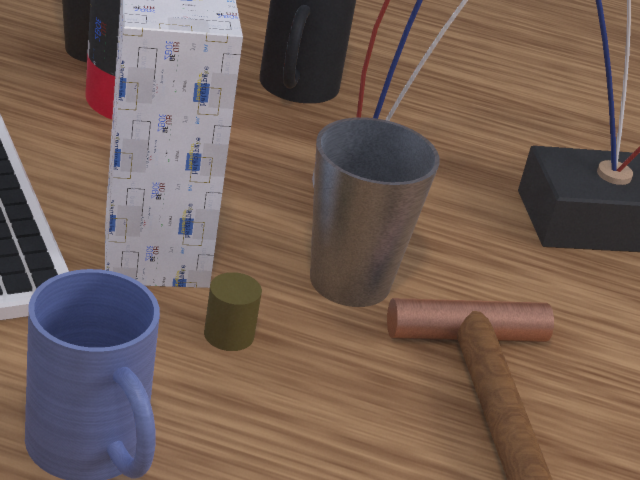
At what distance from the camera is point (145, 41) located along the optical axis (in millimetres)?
748

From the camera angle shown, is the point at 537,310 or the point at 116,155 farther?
the point at 537,310

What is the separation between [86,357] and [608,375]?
37.6cm

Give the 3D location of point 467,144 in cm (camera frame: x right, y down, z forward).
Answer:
(12.6, -8.2, 108.0)

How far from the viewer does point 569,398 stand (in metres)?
0.830

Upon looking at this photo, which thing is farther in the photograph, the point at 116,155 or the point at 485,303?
the point at 485,303

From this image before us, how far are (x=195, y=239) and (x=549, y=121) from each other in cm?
42.9

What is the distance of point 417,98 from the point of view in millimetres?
1133

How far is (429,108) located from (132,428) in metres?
0.517

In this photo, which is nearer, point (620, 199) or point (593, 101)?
point (620, 199)

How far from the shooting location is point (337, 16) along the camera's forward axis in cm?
105.3

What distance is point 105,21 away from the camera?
98.0 cm

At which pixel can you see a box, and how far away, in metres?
[170,138], 0.790 metres

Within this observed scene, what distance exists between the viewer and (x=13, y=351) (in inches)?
30.86

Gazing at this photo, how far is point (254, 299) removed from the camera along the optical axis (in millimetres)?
800

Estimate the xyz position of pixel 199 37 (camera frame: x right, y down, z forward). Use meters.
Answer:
(-0.072, -0.120, 0.751)

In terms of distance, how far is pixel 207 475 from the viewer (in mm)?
725

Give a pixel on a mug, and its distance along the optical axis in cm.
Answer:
[306,48], 106.3 cm

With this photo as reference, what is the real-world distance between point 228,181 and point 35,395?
330 mm
